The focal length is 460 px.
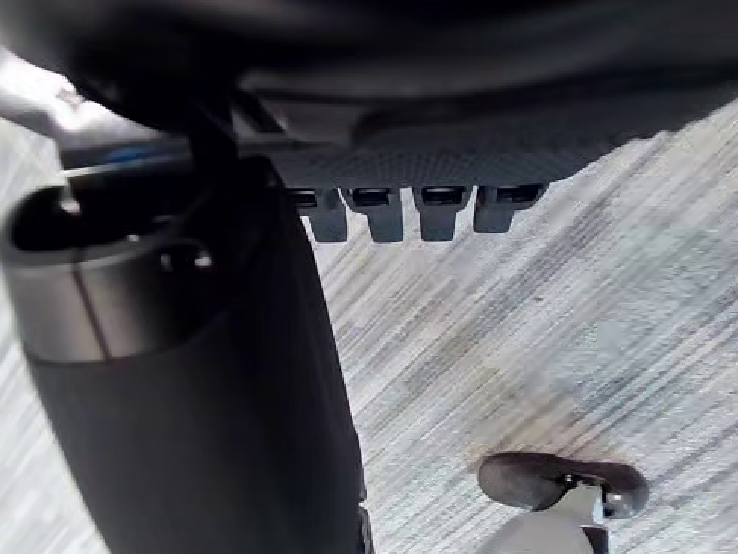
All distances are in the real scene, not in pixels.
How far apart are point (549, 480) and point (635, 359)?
0.561 feet

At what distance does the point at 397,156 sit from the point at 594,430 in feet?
1.78

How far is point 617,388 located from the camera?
49.3 cm

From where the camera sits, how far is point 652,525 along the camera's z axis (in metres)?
0.48

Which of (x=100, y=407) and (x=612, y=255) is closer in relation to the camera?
(x=100, y=407)

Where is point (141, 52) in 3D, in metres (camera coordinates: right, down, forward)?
(-0.022, -0.022, 0.046)

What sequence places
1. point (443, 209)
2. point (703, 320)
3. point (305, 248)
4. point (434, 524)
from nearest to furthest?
point (305, 248)
point (443, 209)
point (703, 320)
point (434, 524)

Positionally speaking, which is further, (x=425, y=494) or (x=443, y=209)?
(x=425, y=494)

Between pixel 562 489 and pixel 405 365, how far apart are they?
0.23 metres

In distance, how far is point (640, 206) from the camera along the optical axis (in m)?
0.49

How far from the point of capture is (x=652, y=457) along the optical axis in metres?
0.48

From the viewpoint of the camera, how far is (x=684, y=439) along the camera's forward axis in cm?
46.9

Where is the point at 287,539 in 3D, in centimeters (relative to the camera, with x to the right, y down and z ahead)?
(-1.0, 3.2, 5.4)

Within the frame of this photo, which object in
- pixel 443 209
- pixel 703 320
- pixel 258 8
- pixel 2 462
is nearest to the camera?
pixel 258 8

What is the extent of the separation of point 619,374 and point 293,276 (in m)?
0.53

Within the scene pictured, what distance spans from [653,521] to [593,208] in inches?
14.18

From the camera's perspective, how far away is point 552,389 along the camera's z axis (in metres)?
0.52

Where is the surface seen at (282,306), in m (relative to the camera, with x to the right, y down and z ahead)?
(-0.011, 0.004, 0.058)

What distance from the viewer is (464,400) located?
1.837ft

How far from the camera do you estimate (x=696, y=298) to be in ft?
1.53

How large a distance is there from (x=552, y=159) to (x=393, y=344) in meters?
0.55

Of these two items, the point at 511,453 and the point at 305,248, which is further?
the point at 511,453

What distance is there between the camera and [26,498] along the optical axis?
0.92 m
